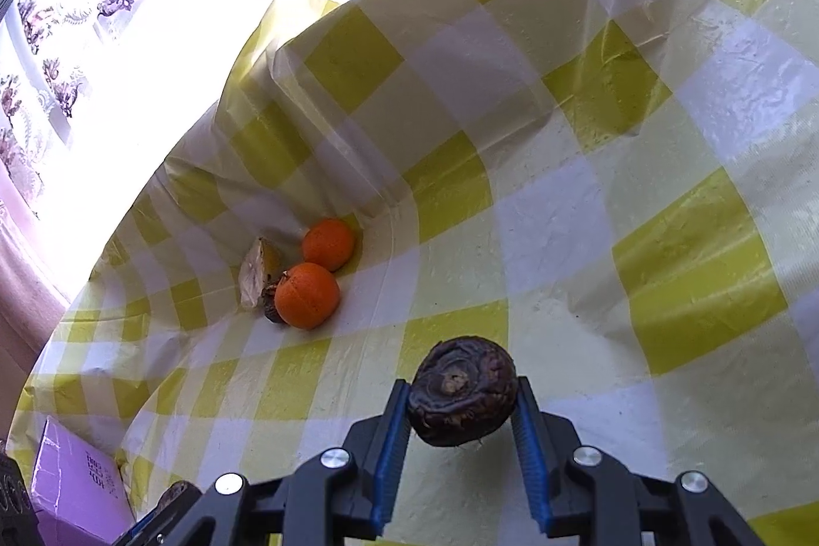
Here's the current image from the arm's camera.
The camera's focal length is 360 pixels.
**I want to know how far the yellow-checked cloth at [642, 154] is from the small dark fruit at [463, 392]. Tell me briefly.**
12.3 centimetres

**Would a 6 centimetres slot accommodate the small dark fruit at [463, 392] widthwise? Reply YES or NO.**
YES

**Depth of the small dark fruit at [463, 392] from the viewer? Tell me briefly.**
It's roughly 10.6 centimetres from the lens.

